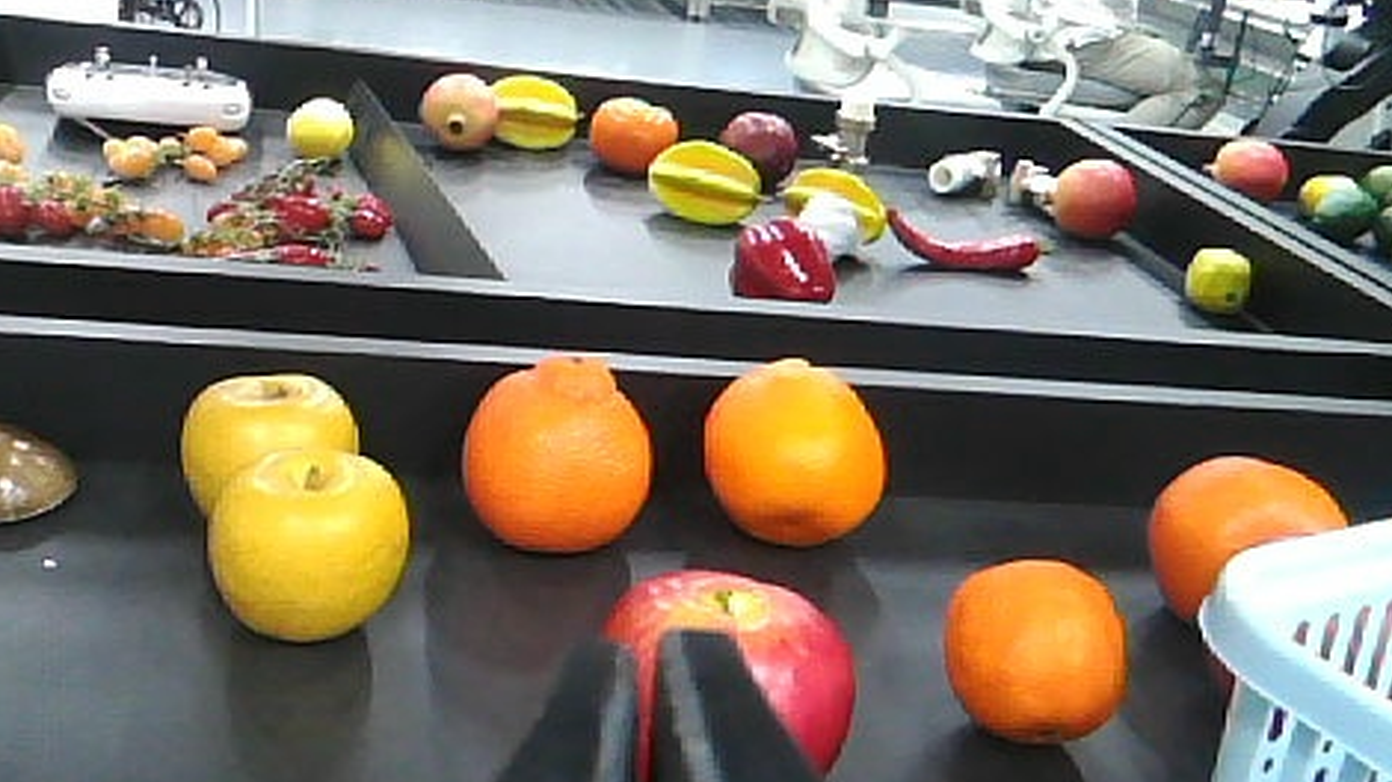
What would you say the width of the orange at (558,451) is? ~9.1 cm
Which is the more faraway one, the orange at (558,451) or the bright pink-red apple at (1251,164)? the bright pink-red apple
